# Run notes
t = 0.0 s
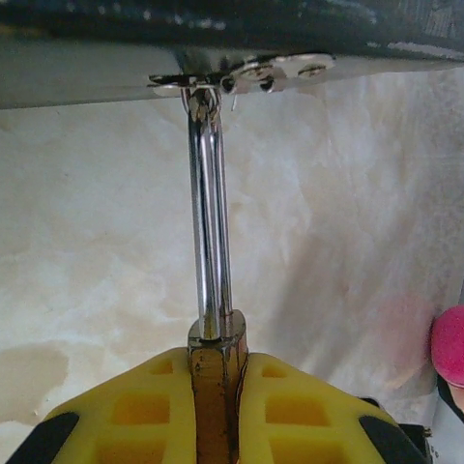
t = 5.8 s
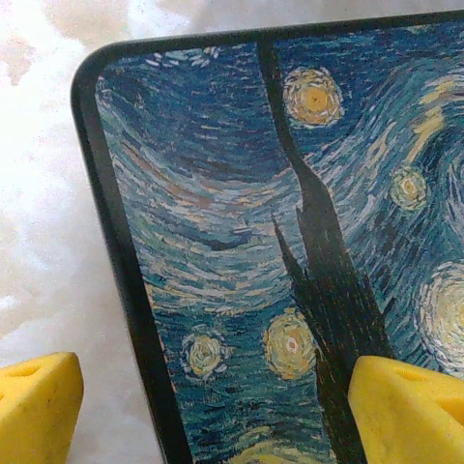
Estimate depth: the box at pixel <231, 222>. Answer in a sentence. The estimated depth of the box at pixel <231, 222> from the camera is 9.2 cm.
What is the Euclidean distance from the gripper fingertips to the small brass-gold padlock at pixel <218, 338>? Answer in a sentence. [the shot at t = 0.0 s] Distance from the claw tips to the small brass-gold padlock at pixel <218, 338> is estimated at 1.9 cm.
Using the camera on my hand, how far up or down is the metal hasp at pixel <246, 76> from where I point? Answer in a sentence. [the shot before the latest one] From the hand camera's perspective, the metal hasp at pixel <246, 76> is offset from the gripper centerline by 6.8 cm up.
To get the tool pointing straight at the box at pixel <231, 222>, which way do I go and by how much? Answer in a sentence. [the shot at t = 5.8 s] The planar move that aligns the end effector with the box at pixel <231, 222> is 0.3 cm to the right and 3.4 cm up.
